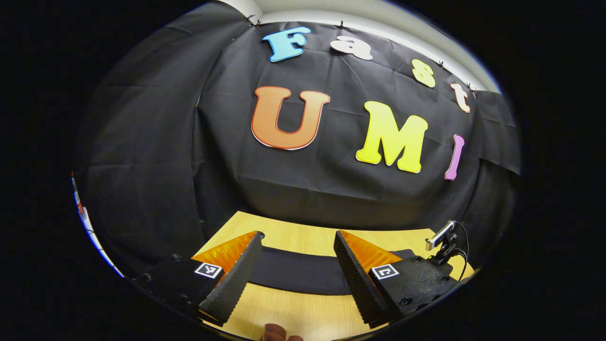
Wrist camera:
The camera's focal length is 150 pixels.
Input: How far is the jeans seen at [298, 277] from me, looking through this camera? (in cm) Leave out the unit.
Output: 31.1
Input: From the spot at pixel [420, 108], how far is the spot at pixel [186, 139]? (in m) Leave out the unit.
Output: 1.094
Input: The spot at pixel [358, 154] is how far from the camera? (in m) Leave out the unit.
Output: 0.565
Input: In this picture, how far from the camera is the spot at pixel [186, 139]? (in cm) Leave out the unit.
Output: 49.7
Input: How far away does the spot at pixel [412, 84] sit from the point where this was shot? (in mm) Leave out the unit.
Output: 481
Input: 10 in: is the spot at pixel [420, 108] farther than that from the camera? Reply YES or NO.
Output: YES
